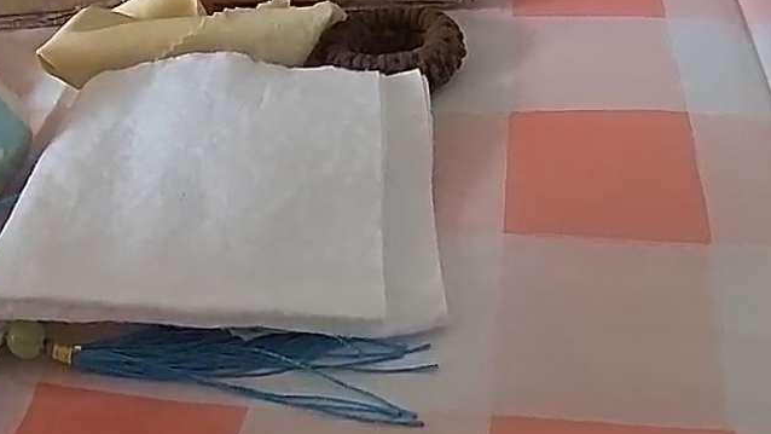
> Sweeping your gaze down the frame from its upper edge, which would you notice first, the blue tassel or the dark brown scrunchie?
the dark brown scrunchie
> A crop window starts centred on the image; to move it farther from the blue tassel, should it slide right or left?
right
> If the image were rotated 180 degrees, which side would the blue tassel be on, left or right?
right
